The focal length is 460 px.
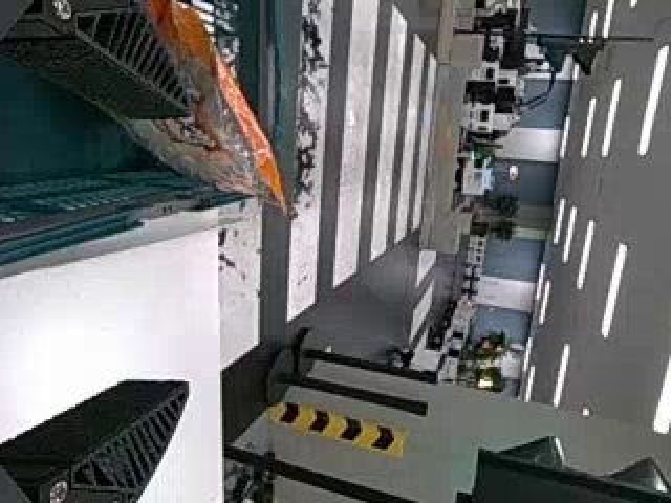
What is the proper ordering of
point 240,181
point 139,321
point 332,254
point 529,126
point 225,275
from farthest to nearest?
1. point 529,126
2. point 332,254
3. point 225,275
4. point 139,321
5. point 240,181

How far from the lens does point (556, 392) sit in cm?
829.2

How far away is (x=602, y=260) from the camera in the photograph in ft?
21.58

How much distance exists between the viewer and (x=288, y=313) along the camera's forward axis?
272.7 cm

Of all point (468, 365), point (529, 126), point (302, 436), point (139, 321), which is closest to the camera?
point (139, 321)

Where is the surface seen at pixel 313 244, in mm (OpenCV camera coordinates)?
(-136, -47, 2918)

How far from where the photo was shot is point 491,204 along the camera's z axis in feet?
47.06

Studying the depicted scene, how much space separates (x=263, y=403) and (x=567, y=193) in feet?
35.57

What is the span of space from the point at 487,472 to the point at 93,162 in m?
1.66

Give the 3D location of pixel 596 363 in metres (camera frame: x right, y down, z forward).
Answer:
(3.592, 1.548, 6.036)

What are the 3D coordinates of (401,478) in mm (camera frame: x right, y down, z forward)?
(365, 1252, 2477)

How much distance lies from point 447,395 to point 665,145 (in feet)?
12.74

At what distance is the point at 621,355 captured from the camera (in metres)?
5.06

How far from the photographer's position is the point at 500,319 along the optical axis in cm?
1452.3

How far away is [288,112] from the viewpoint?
2.33 meters

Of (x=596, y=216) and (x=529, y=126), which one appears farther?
(x=529, y=126)

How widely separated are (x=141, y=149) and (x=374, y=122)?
340.3 cm

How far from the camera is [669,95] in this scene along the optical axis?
4.73 m

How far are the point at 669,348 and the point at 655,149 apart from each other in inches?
97.37

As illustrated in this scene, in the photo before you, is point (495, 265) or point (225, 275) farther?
point (495, 265)

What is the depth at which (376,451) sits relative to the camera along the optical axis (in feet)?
8.27

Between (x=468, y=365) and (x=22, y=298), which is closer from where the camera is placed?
(x=22, y=298)

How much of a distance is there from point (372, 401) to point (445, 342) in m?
7.55
